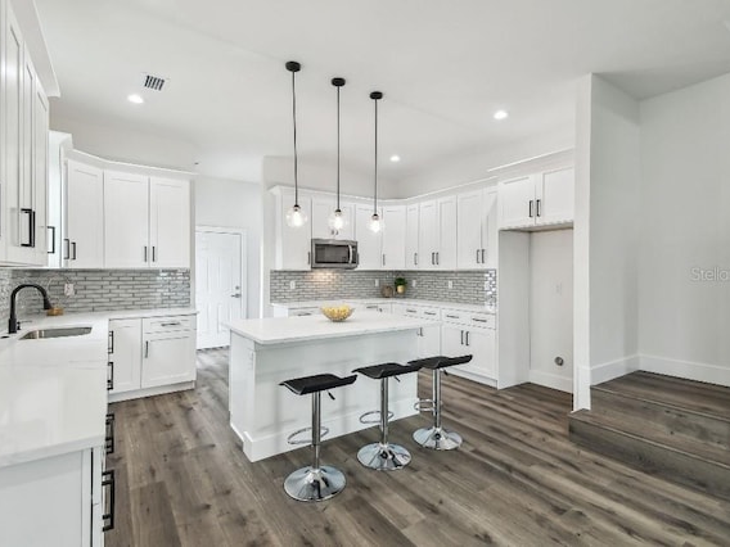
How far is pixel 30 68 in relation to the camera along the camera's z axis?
1.87 metres

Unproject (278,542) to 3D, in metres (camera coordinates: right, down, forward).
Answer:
(-0.45, 1.38, 2.02)

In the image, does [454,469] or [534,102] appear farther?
[534,102]

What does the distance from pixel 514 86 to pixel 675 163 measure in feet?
5.31

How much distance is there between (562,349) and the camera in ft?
15.1

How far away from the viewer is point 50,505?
1.06 m

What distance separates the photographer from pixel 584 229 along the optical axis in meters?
3.35

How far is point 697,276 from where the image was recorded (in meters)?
3.50

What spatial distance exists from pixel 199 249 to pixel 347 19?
504 centimetres

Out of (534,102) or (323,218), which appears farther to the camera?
(323,218)

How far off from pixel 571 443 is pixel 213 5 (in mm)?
4031

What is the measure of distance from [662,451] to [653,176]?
8.01 ft

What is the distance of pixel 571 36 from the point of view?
9.13ft

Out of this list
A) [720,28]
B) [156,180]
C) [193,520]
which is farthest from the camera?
[156,180]

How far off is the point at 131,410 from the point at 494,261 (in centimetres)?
422

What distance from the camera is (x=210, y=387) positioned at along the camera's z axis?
463 centimetres

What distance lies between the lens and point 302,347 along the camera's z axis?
10.1 ft

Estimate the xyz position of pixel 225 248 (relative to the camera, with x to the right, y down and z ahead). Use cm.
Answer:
(-243, -44, 681)

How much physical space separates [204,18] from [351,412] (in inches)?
123

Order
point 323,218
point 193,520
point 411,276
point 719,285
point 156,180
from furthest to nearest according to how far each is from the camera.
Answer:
point 411,276
point 323,218
point 156,180
point 719,285
point 193,520

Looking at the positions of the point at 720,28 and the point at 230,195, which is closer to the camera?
the point at 720,28

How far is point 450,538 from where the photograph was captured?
2.07 meters

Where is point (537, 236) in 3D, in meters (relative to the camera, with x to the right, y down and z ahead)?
(2.12, -0.45, 4.91)
